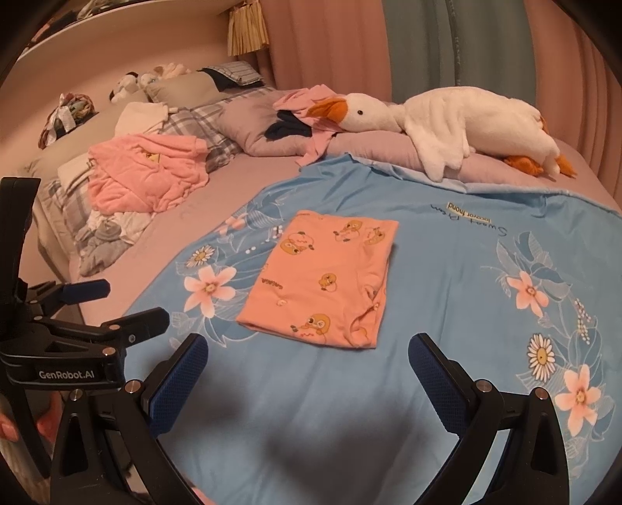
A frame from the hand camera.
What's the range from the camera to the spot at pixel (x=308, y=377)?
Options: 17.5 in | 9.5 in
9.5 in
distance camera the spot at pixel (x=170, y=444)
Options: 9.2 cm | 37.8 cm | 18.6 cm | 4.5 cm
18.6 cm
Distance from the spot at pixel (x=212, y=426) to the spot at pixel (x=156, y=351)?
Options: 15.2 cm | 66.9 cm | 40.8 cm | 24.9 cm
15.2 cm
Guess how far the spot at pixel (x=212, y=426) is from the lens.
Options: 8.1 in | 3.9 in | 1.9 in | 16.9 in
8.1 in
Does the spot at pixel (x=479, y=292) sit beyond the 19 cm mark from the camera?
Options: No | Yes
Yes
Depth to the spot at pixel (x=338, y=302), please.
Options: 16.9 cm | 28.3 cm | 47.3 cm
28.3 cm
